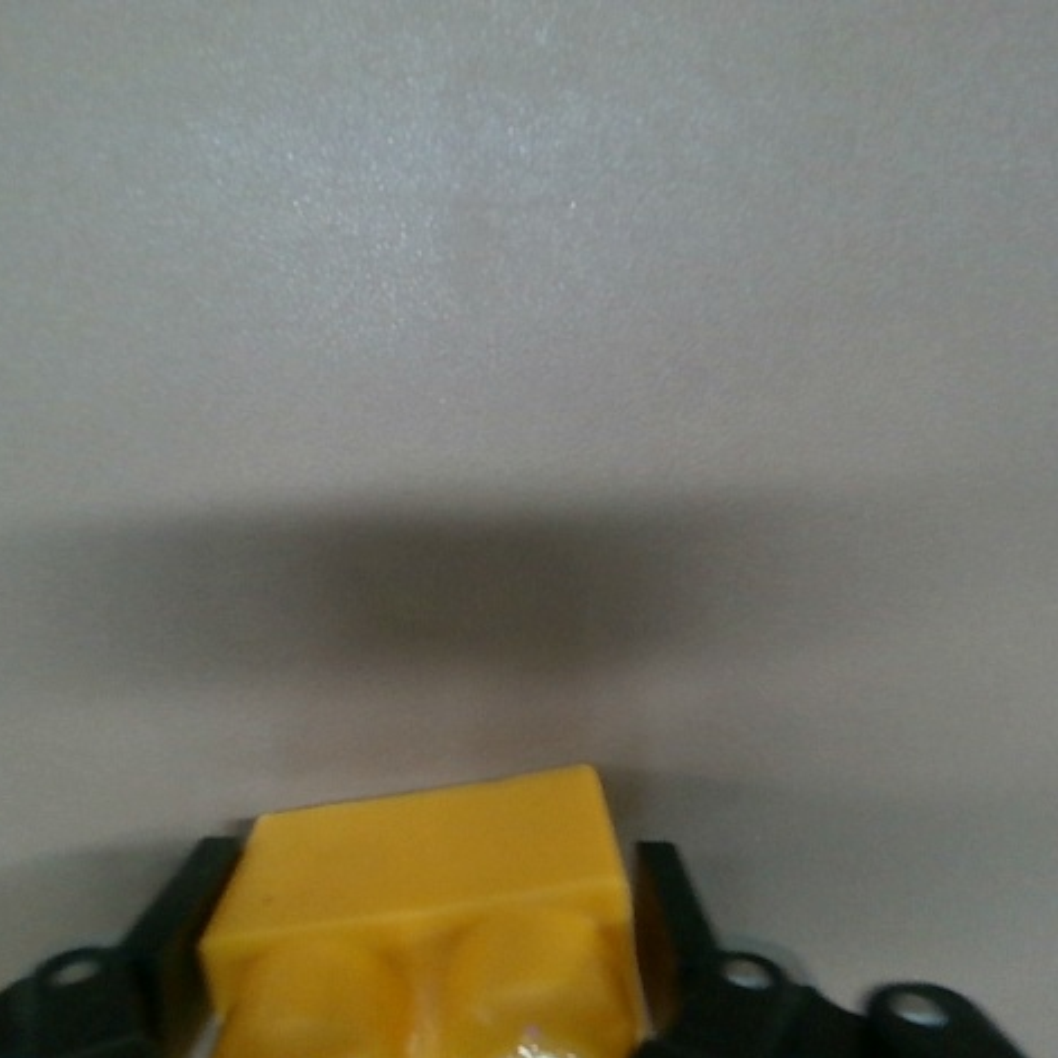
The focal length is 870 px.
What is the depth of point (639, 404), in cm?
13.9
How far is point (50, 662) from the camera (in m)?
0.147
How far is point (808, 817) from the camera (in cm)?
16.0
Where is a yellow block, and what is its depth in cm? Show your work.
Position in the image: (438, 931)
Opposite edges: (203, 949), (627, 918)
Apparent span = √((627 - 203)² + (949 - 918)²) = 425 px
Real span ≈ 6.1 cm
Depth = focal length · real span / apparent span = 870 · 6.1 / 425 = 12.5 cm
